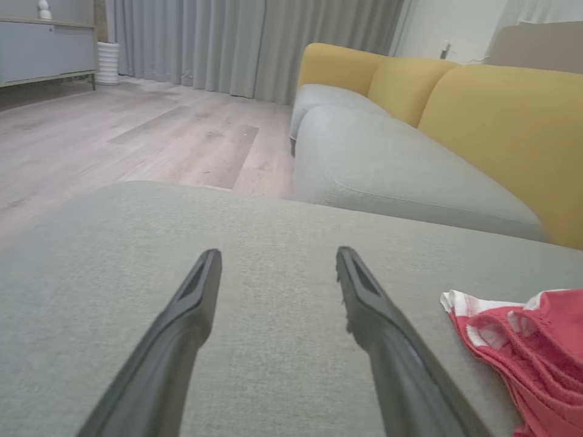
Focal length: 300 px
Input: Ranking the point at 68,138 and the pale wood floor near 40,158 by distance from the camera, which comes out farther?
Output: the point at 68,138
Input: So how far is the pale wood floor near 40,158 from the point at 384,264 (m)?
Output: around 1.53 m
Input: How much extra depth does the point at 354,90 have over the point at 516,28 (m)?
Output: around 1.25 m
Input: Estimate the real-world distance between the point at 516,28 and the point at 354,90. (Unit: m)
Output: around 1.38 m
